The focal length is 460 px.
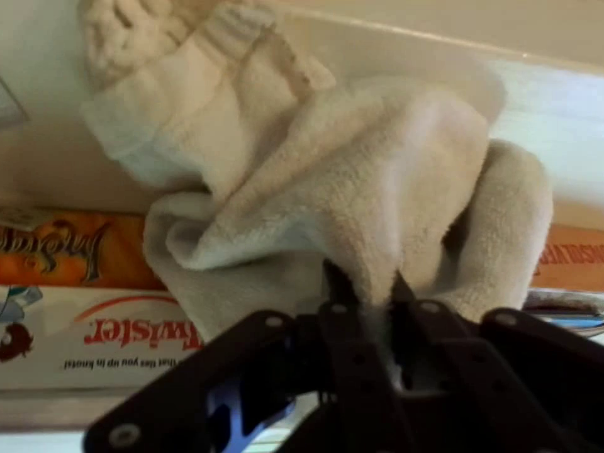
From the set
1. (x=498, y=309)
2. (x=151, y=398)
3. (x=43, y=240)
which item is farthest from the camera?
(x=43, y=240)

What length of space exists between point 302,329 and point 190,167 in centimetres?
8.2

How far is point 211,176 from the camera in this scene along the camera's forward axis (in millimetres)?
169

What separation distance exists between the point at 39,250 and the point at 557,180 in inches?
12.09

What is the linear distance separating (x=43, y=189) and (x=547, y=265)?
322 millimetres

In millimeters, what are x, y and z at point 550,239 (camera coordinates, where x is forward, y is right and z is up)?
(335, 174, -9)

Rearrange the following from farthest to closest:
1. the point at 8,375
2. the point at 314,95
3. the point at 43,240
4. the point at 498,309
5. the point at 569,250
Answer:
the point at 569,250
the point at 43,240
the point at 8,375
the point at 314,95
the point at 498,309

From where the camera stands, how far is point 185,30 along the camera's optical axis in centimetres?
17.2

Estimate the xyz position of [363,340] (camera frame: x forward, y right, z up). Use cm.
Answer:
(10.6, 1.4, -2.6)

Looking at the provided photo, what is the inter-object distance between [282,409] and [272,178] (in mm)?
76

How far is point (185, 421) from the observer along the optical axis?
86mm

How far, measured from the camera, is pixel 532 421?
3.10 inches

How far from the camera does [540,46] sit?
0.716ft

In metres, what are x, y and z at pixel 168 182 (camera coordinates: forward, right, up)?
(0.193, -0.056, 0.019)

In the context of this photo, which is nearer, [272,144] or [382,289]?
[382,289]

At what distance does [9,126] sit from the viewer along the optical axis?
0.210m

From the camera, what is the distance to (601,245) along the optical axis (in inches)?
13.70

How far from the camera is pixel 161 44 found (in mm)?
167

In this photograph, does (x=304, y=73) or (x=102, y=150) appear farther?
(x=102, y=150)

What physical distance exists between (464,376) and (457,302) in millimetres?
64

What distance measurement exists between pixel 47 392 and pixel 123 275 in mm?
69

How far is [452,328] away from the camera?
120mm

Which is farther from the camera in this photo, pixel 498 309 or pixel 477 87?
pixel 477 87
